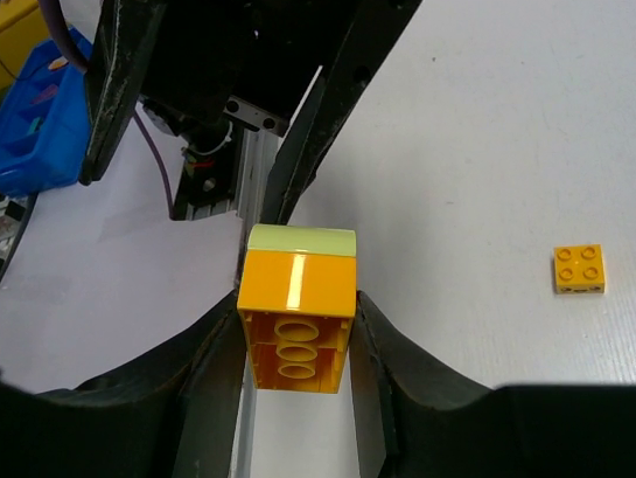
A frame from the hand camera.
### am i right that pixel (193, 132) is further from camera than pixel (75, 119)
No.

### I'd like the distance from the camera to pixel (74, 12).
43.7cm.

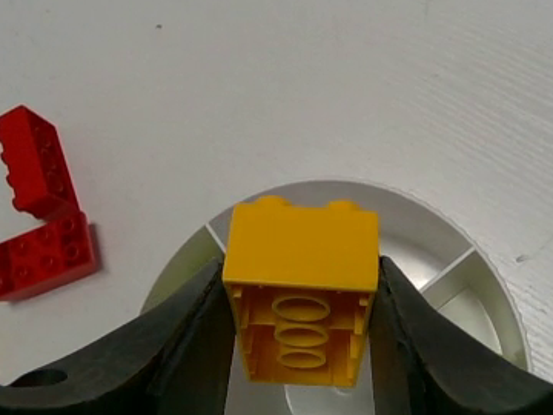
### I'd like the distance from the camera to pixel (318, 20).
36.6cm.

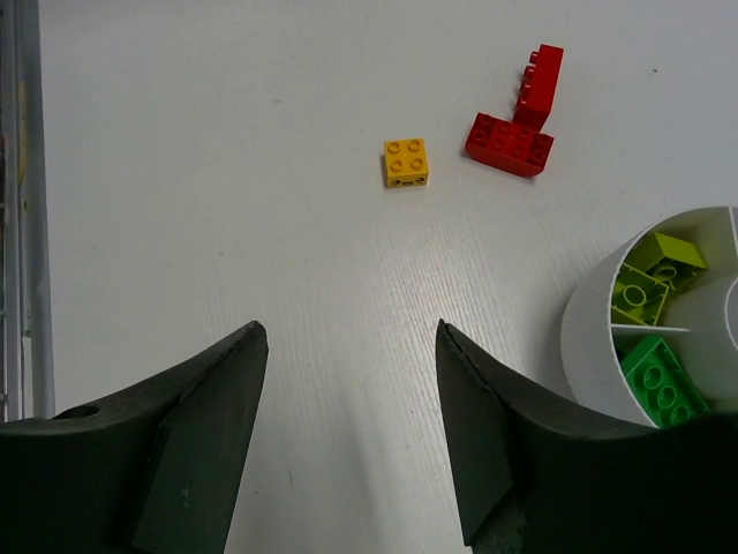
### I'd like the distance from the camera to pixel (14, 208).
36.9cm.

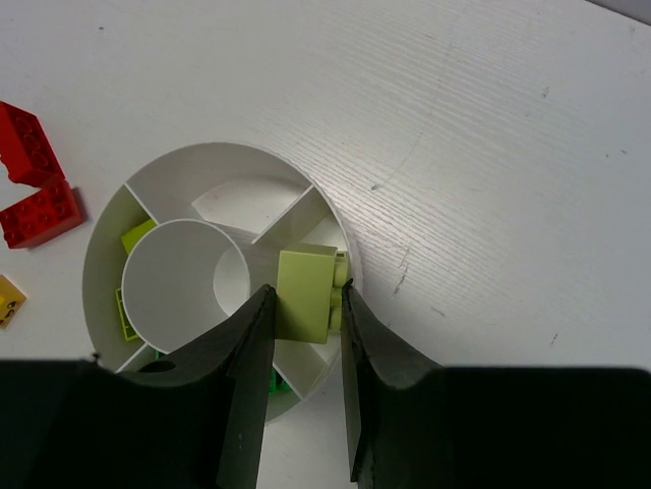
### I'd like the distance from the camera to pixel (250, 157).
21.6cm.

